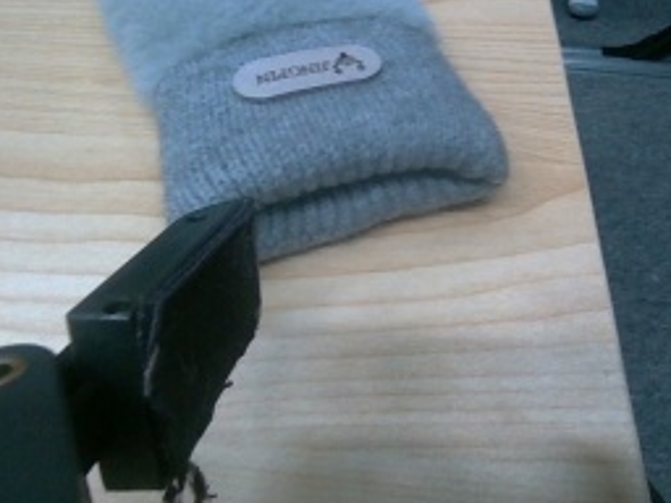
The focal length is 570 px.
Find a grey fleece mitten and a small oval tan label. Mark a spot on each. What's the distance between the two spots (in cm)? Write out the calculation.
Grey fleece mitten: pixel (323, 121), depth ~ 13.3 cm
Small oval tan label: pixel (281, 74), depth ~ 14.3 cm
Gap across the image ~ 1.8 cm
Depth gap = 14.3 - 13.3 = 1.0 cm
Total distance = sqrt(gap across the image**2 + depth gap**2) = sqrt(1.8**2 + 1.0**2) = 2.1 cm
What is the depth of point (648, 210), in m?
0.980
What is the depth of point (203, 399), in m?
0.078
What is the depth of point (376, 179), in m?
0.139
